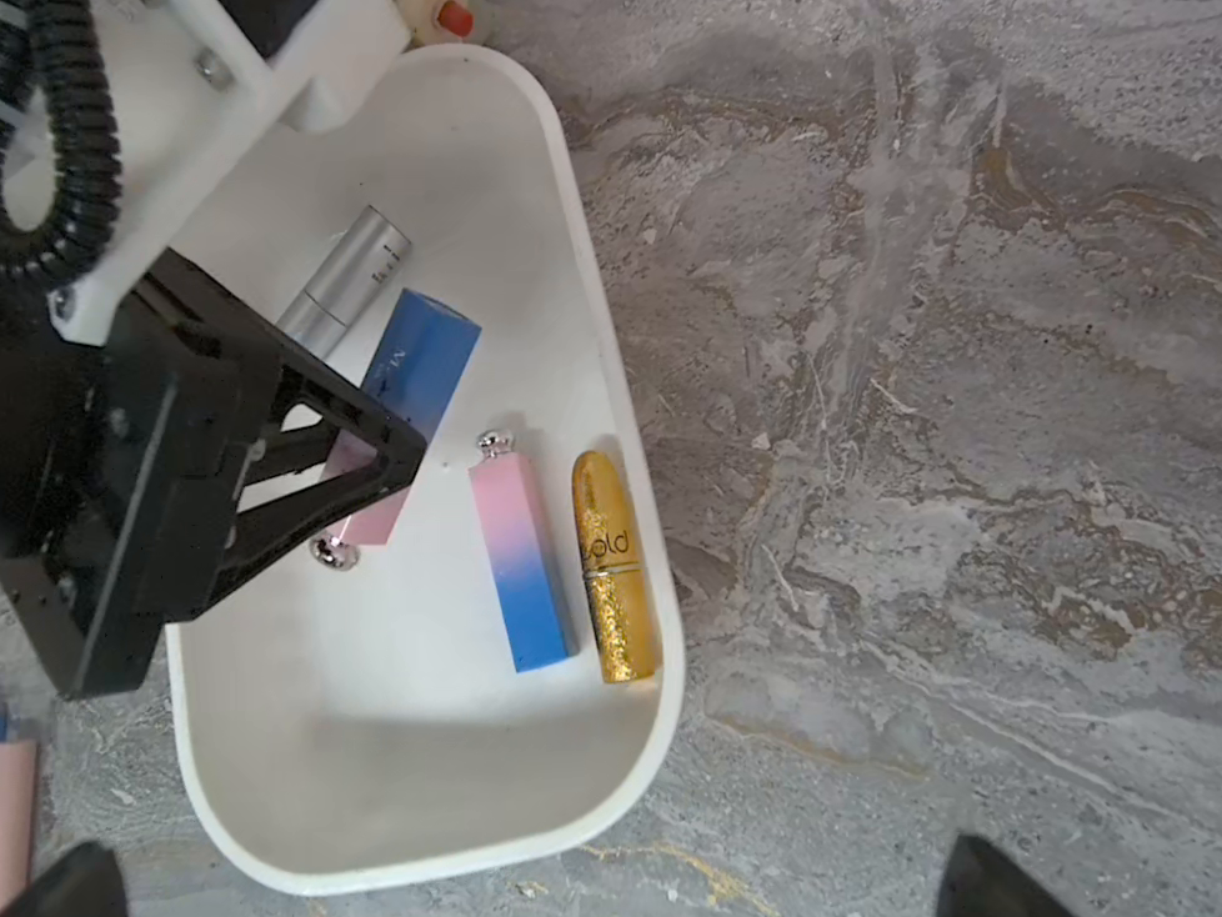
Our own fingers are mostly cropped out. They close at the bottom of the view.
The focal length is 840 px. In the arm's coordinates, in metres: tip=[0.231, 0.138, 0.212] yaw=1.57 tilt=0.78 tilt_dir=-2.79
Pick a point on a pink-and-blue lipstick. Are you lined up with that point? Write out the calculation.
Pink-and-blue lipstick: at (417, 372)
Where the gripper would land if it went straight down: (743, 738)
Offset right in the picture: about -0.089 m
Offset up in the picture: about 0.106 m
Picture right, in the arm's axes = (cos(yaw), sin(yaw)) = (cos(1.57), sin(1.57)) = (0.001, 1.000)
Picture up, in the arm's axes = (-sin(yaw), cos(yaw)) = (-1.000, 0.001)
Move = offset right * picture right + offset up * picture up = -0.089 * (0.001, 1.000) + 0.106 * (-1.000, 0.001) = (-0.106, -0.089) m
Target = tip + move = (0.231, 0.138) + (-0.106, -0.089) = (0.125, 0.049) m
Length of the move = sqrt((-0.106)^2 + (-0.089)^2) = 0.138 m
Lined up (within 0.02 m)? 0.138 >= 0.02, so no
